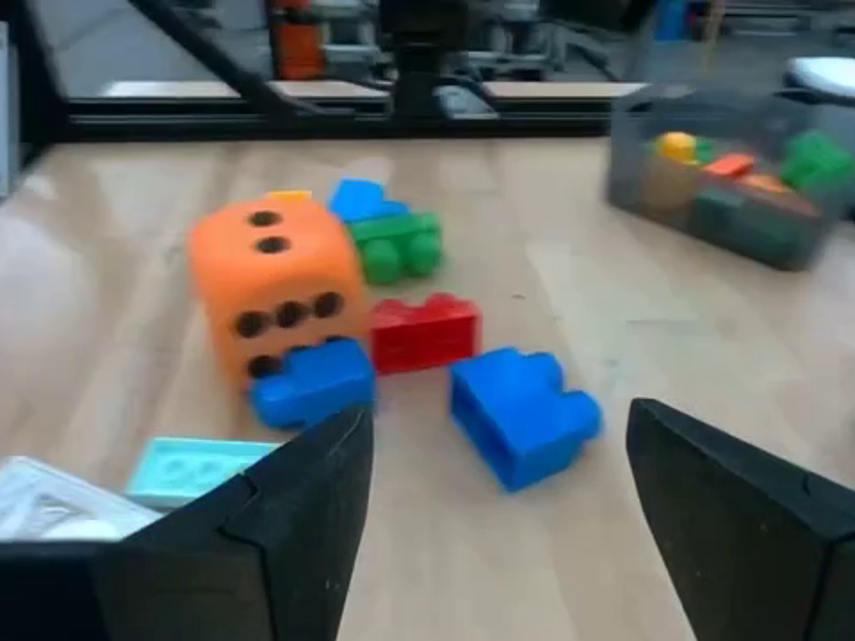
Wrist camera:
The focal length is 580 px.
To drop the long blue block at (184, 469) out of the shot soonest, which way should the camera pan, right or left?
A: right
B: left
=> A
Which is safer from a crop that removes the top part of the photo, the red block at (426, 337) or the long blue block at (184, 469)?
A: the long blue block
B: the red block
=> A
To grab the long blue block at (184, 469), should the gripper head right or left in the camera's view?
A: right
B: left
=> B
Using the usual image convention with the origin at the top-left corner, which has a greater row index: the red block at (426, 337) or the long blue block at (184, 469)?
A: the red block
B: the long blue block
=> B
